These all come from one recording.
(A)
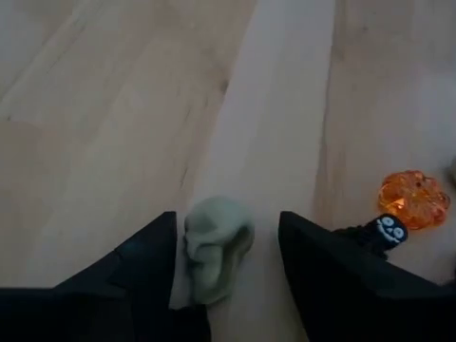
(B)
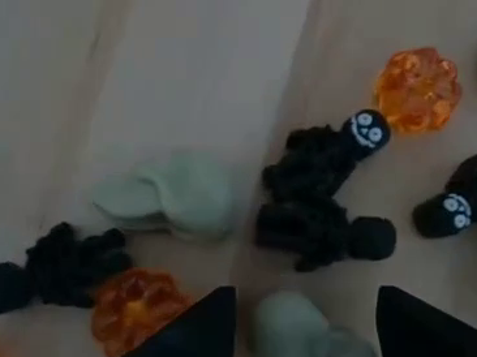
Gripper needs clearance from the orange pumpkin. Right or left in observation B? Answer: Right.
